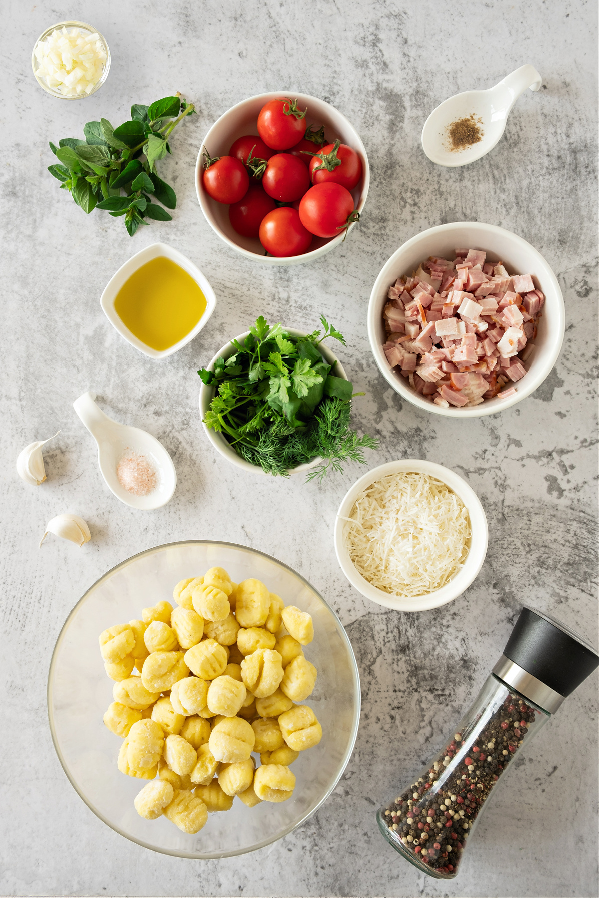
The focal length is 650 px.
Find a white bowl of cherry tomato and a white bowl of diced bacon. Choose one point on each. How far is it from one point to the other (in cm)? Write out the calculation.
White bowl of cherry tomato: pixel (282, 177), depth ≈ 49.6 cm
White bowl of diced bacon: pixel (465, 319), depth ≈ 48.0 cm
Gap across the image ≈ 17.6 cm
Depth gap = 49.6 - 48.0 = 1.6 cm
Straight-line distance = sqrt(gap across the image^2 + depth gap^2) = sqrt(17.6^2 + 1.6^2) = 17.7 cm
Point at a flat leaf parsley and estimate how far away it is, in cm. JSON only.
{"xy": [284, 403], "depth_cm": 44.5}
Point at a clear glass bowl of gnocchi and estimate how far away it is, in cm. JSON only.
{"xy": [204, 700], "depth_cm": 42.1}
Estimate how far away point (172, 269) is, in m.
0.533
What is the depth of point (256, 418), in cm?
47.2
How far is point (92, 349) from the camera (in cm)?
55.4
